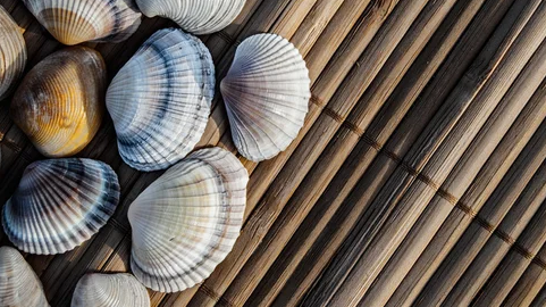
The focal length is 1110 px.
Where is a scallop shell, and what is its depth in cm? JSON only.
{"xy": [187, 221], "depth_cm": 24.8}
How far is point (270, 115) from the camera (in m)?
0.250
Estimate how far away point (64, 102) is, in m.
0.245
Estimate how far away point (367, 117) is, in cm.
25.5
